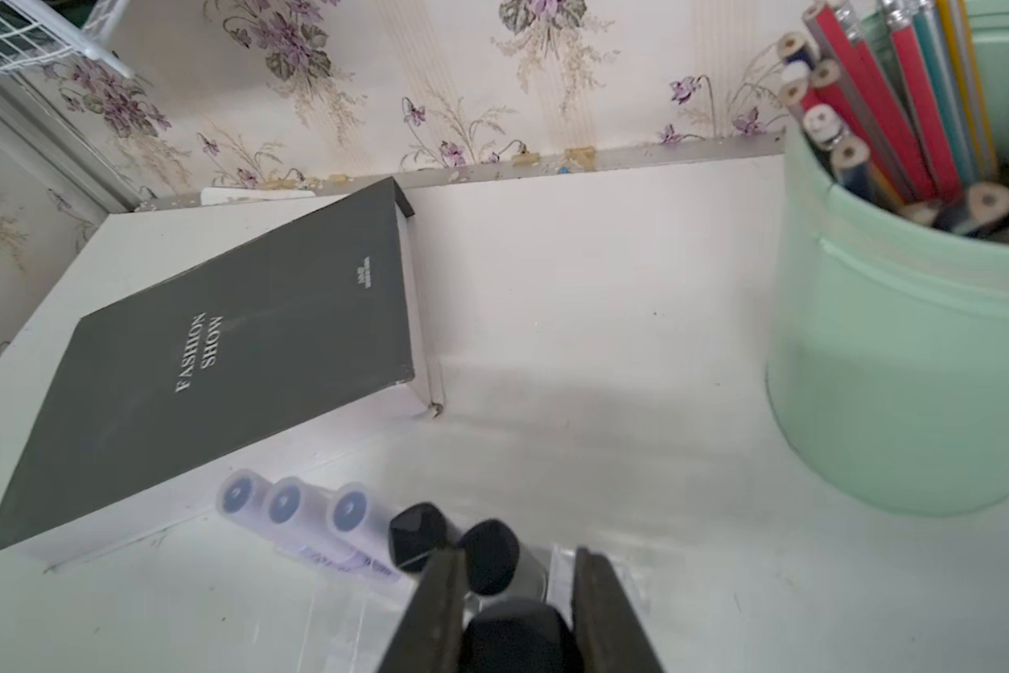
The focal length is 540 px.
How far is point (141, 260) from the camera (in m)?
0.52
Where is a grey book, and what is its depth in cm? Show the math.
Pixel: (255, 359)
Endpoints: (14, 471), (414, 291)
Span in pixels = sqrt((414 - 14)**2 + (471 - 291)**2) = 439 px
Physical span ~ 27.5 cm
Distance = focal length * physical span / span in pixels = 540 * 27.5 / 439 = 33.8 cm
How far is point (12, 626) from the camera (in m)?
0.32
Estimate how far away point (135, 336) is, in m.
0.38
